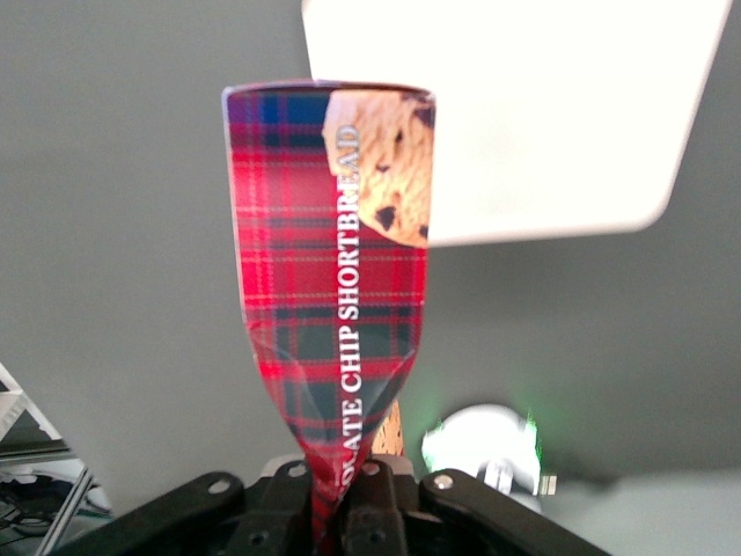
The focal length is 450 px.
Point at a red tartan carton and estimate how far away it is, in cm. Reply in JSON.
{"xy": [330, 266], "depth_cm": 9.4}
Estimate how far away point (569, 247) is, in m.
0.578
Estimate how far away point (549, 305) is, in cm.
63.1
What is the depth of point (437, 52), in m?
0.437
